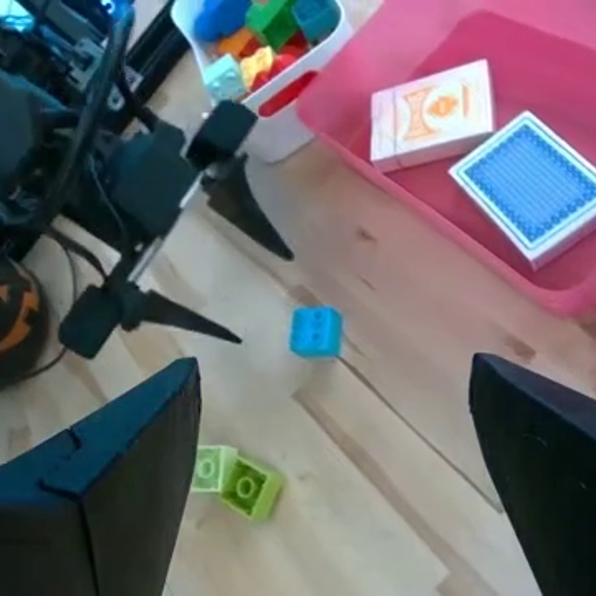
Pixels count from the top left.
depth of the green block located at (255, 482)
A: 10.9 cm
B: 37.2 cm
C: 20.1 cm
B
What side-to-side motion aligns the claw with the green block located at (255, 482)?
A: left: 3.8 cm
B: right: 3.8 cm
A
How far in front of the tool tip does the blue block located at (318, 320) sit along the gripper's pointing direction, ignoring sideways offset?
A: 26.3 cm
B: 18.7 cm
A
image from the wrist: is it up or down to get on the green block located at (255, 482)
A: up
B: down
B
